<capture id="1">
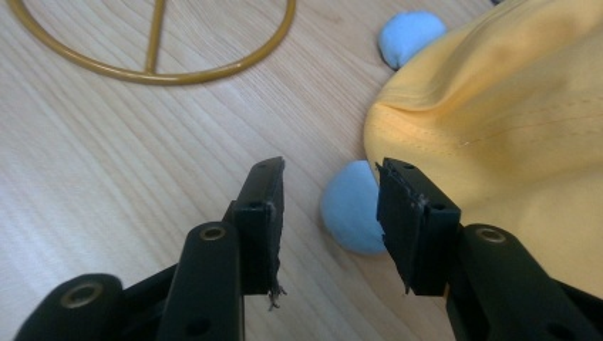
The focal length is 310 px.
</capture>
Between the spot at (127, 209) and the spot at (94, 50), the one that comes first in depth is the spot at (127, 209).
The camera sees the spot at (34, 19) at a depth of 0.157 m.
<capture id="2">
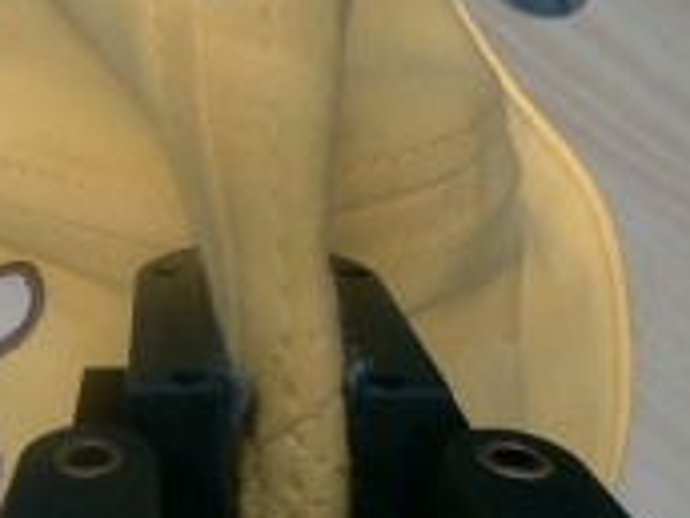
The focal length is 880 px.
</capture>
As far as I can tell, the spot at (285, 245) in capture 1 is 0.147 m from the camera.
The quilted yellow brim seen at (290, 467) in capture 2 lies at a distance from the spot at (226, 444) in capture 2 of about 0.006 m.
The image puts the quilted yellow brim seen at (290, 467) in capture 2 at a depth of 0.081 m.
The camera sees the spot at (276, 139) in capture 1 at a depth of 0.166 m.
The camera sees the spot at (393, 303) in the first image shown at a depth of 0.150 m.
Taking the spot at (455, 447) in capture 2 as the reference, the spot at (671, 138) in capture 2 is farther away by 0.302 m.
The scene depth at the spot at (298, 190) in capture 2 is 0.086 m.
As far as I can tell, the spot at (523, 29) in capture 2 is 0.380 m from the camera.
